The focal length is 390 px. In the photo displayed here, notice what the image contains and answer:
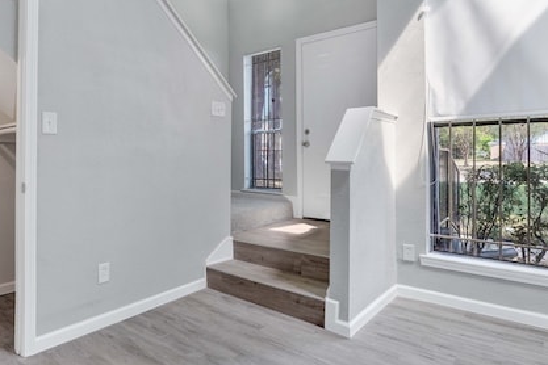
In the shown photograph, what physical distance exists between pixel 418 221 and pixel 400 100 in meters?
0.88

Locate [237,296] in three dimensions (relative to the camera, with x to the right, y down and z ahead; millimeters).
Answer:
(-284, 825, 2940)

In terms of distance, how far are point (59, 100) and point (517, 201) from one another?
294 cm

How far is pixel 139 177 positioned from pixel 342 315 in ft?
5.01

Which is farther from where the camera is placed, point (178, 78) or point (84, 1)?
point (178, 78)

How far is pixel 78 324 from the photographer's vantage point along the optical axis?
7.34 ft

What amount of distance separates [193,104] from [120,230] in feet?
3.61

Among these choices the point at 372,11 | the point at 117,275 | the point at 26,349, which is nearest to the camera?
the point at 26,349

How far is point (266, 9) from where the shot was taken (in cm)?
464

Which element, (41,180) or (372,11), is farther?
(372,11)

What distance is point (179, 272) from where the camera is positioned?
292 cm

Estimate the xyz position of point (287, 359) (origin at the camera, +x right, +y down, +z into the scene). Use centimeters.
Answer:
(5, 91, 213)

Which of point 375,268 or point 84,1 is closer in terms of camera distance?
point 84,1

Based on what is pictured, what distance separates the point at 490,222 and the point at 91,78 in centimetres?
279

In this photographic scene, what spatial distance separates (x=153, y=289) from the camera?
2.71 m

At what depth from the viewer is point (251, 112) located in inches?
196

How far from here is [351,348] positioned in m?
2.26

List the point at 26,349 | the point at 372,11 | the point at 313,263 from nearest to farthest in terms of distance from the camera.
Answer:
the point at 26,349 < the point at 313,263 < the point at 372,11

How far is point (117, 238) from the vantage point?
2441 millimetres

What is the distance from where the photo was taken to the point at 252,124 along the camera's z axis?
4957 millimetres

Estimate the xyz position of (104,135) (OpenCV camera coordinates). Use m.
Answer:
(-1.05, -0.29, 2.30)

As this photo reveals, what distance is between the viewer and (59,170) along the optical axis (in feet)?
6.84

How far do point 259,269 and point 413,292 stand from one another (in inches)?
43.7
